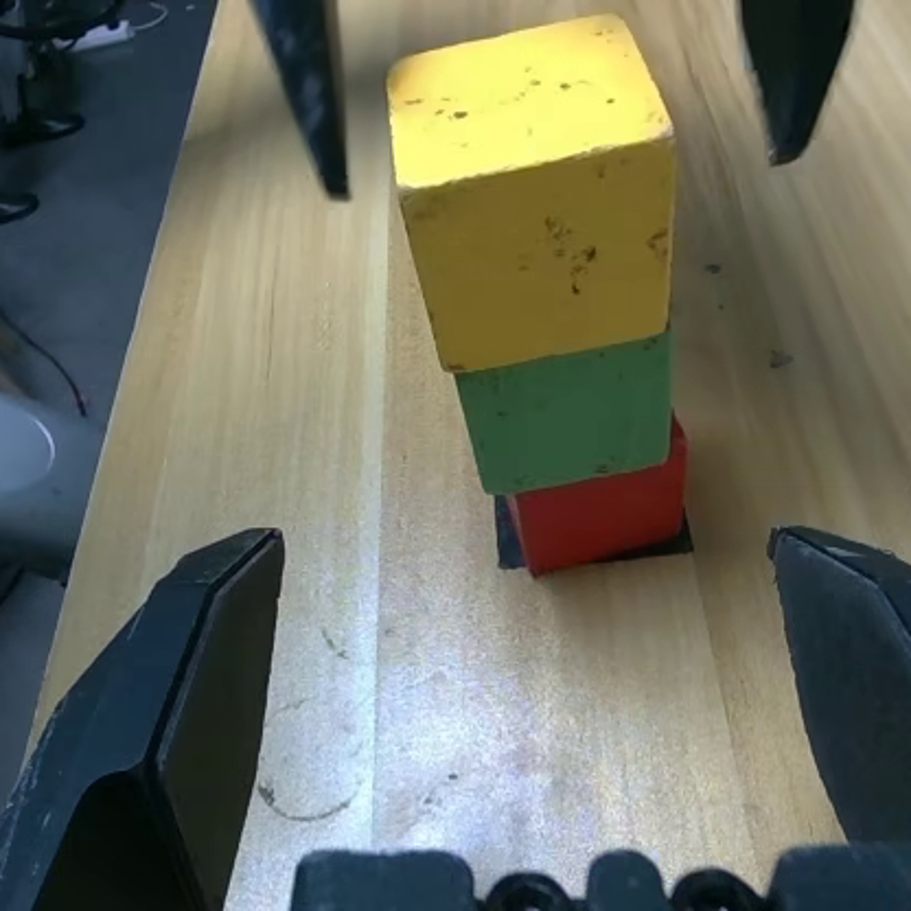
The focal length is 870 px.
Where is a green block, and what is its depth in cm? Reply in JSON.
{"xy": [570, 412], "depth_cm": 17.0}
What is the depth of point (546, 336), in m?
0.151
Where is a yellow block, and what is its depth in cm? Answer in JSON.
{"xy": [533, 185], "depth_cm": 12.8}
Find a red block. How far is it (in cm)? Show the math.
Pixel: (605, 506)
Endpoints: (521, 552), (687, 472)
Size in pixels = sqrt((687 - 521)^2 + (552 - 472)^2) = 184 px
True size: about 4.3 cm
Distance from the camera = focal length * true size / size in pixels = 870 * 4.3 / 184 = 20.3 cm
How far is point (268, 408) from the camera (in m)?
0.268
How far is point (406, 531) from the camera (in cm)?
23.5
